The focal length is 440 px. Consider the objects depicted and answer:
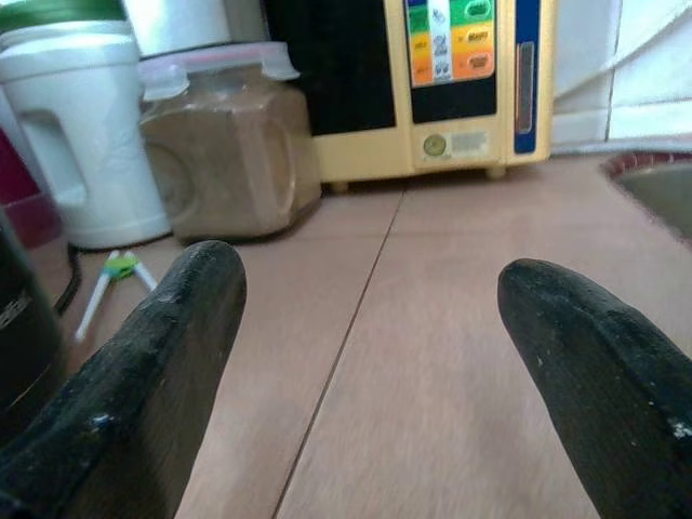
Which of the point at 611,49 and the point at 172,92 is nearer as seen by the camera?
the point at 172,92

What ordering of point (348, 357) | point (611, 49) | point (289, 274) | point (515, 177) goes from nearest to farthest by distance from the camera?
1. point (348, 357)
2. point (289, 274)
3. point (515, 177)
4. point (611, 49)

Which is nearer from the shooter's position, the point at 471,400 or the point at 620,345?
the point at 620,345

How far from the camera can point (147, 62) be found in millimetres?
319

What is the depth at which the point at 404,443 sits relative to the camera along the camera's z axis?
156 mm

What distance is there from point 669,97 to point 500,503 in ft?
1.761

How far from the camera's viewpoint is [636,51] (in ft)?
1.546

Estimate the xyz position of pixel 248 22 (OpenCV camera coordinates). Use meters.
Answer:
(-0.082, -0.192, 0.349)

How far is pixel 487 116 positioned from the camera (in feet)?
1.226

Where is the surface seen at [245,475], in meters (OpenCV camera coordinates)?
(-0.037, 0.077, 0.154)

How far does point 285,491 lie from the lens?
0.146 metres

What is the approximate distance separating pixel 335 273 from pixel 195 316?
216mm

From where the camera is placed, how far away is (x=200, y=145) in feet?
1.064

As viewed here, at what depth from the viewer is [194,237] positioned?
36.5 centimetres

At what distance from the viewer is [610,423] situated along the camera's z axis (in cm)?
6.7

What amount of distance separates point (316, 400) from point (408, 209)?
234 mm

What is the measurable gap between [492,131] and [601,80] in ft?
0.705

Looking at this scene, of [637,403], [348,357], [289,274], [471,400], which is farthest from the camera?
[289,274]

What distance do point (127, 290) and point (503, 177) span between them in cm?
34.6

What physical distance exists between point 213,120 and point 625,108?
18.09 inches

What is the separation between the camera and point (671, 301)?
0.686 feet

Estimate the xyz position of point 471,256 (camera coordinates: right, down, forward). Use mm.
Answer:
(80, -1, 282)

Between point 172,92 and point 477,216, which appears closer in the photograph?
point 172,92
